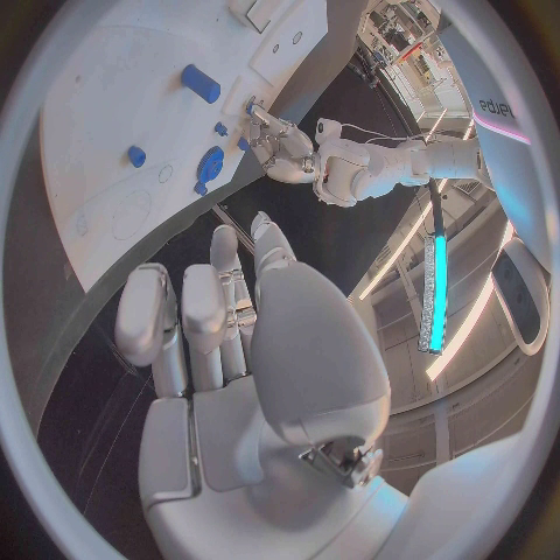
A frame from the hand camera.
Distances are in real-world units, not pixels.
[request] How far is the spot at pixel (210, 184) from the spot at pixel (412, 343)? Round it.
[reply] 3.7 meters
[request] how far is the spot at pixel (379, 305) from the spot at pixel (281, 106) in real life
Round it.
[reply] 3.7 meters
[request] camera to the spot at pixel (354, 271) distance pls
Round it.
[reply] 1.4 meters
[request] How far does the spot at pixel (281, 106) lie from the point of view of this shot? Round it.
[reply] 0.3 meters
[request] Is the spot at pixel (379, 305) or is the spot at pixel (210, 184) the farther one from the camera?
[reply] the spot at pixel (379, 305)
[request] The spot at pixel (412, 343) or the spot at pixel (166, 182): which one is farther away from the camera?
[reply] the spot at pixel (412, 343)
